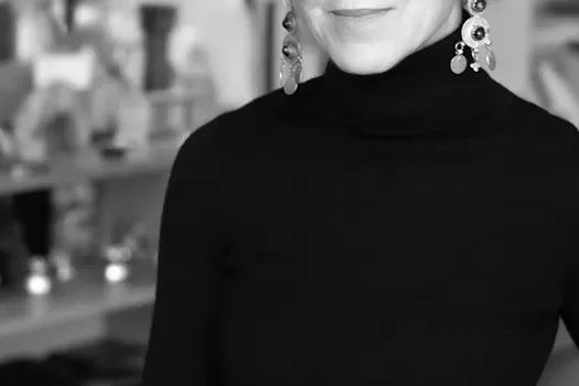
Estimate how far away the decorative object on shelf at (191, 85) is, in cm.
272.3
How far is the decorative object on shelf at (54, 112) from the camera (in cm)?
255.7
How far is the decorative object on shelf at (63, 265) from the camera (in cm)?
265.6
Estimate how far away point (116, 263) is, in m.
2.70
